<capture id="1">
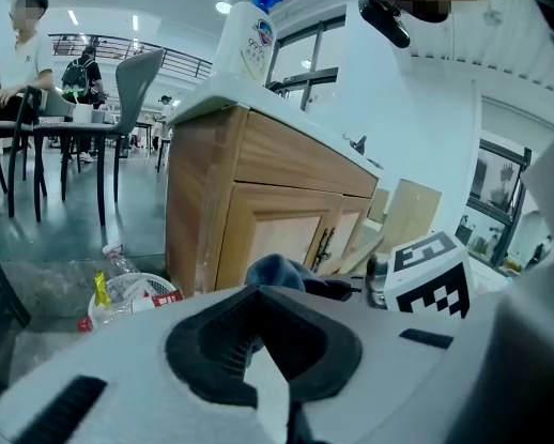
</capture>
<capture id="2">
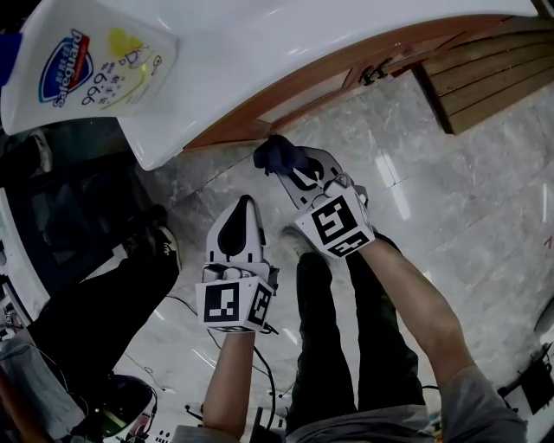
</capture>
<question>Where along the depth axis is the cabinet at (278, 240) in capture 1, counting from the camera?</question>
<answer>26.9 cm.</answer>
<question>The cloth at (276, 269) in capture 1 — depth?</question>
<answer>16.1 cm.</answer>
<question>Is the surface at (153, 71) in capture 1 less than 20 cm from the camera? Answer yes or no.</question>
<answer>No.</answer>
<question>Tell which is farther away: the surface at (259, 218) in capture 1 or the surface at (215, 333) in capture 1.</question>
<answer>The surface at (259, 218) in capture 1.</answer>
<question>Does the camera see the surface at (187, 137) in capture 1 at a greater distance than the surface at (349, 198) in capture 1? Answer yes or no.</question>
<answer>No.</answer>
